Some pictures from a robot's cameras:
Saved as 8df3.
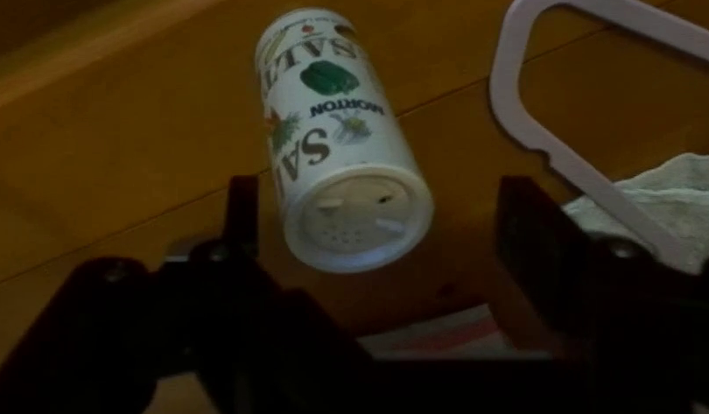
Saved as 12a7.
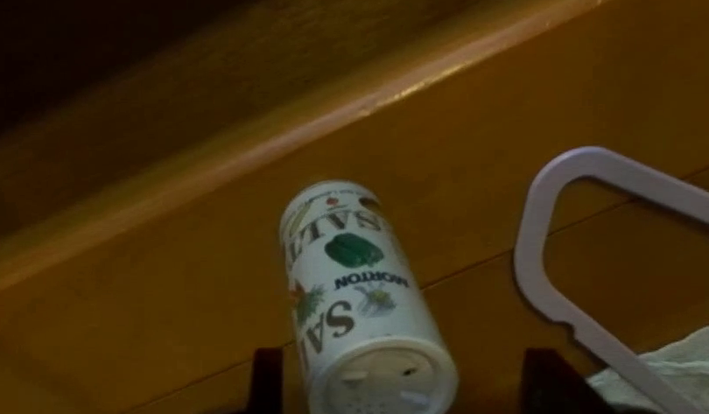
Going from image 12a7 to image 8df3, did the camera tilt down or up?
Down.

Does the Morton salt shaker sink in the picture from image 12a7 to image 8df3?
No.

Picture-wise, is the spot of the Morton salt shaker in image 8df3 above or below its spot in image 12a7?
Above.

